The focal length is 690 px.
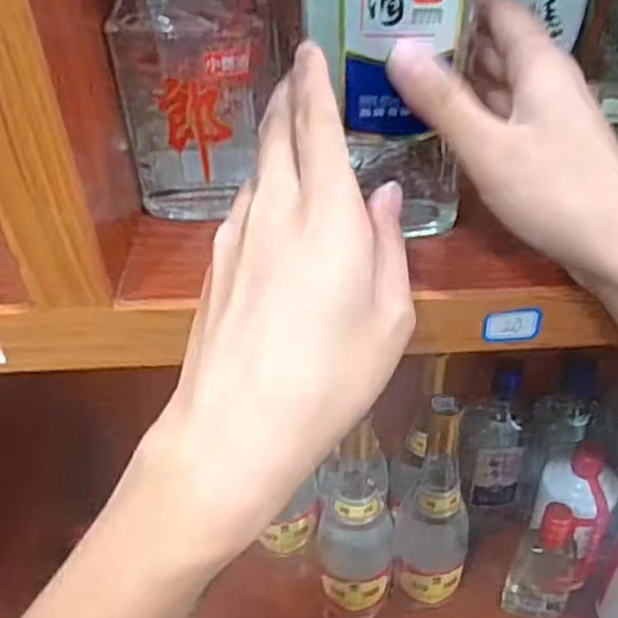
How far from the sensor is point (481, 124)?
276 mm

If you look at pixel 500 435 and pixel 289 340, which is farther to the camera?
pixel 500 435

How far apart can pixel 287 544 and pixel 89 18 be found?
0.55 metres

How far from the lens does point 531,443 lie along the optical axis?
2.226 ft

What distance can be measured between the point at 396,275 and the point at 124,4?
17.0cm

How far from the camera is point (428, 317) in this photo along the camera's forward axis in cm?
31.5

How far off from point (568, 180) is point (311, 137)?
0.10 meters

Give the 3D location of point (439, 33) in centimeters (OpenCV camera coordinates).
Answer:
(5.5, -11.3, 29.2)

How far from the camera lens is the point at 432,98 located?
0.927 ft

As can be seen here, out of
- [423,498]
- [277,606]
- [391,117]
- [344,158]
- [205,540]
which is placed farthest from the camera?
[277,606]

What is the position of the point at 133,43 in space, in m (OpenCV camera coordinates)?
(-0.076, -0.119, 0.342)

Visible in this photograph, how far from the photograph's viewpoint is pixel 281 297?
0.805 feet

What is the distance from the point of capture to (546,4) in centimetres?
35.5

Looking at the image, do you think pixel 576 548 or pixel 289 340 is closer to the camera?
pixel 289 340

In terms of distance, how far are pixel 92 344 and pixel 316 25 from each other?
16.6cm

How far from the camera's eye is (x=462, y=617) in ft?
2.28

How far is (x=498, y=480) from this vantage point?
2.278 feet

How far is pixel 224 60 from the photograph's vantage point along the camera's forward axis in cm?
32.8

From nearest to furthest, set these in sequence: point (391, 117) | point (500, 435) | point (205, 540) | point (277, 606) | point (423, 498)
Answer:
point (205, 540) < point (391, 117) < point (423, 498) < point (500, 435) < point (277, 606)

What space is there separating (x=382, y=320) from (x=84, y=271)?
12.8cm

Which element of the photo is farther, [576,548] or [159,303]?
[576,548]

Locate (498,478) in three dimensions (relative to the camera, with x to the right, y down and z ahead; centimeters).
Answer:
(19.8, 17.7, 69.3)

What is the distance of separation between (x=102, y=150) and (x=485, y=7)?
0.580 feet
